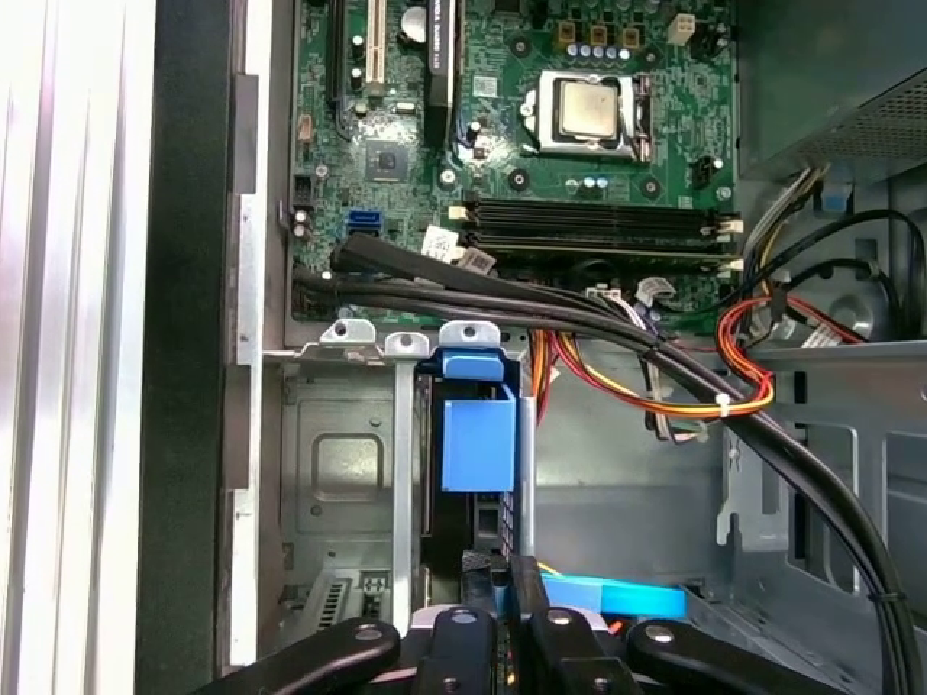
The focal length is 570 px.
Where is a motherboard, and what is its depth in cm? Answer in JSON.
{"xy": [548, 136], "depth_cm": 30.9}
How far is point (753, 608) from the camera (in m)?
0.302
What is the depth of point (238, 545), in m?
0.145
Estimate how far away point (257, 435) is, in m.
0.148
